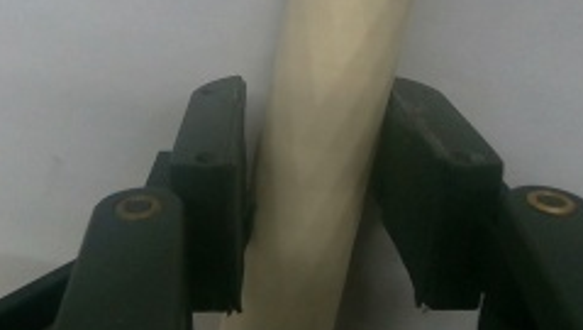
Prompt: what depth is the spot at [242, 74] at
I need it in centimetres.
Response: about 10.9 centimetres

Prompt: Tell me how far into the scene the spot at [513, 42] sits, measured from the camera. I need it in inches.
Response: about 4.3 inches

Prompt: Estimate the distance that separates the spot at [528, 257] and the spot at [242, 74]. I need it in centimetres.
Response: about 6.6 centimetres

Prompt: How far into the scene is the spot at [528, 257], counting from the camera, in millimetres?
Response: about 64 millimetres

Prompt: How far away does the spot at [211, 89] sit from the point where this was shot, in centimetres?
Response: about 9.4 centimetres

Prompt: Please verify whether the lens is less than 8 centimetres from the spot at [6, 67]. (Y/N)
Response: N

